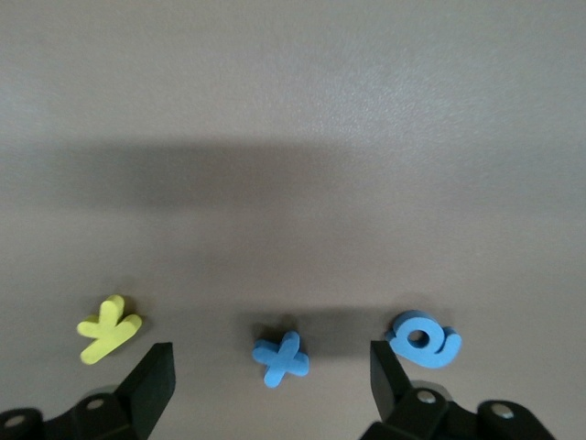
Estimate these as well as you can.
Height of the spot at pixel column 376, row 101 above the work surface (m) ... 0.000
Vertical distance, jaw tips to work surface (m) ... 0.016
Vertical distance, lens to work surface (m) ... 0.162
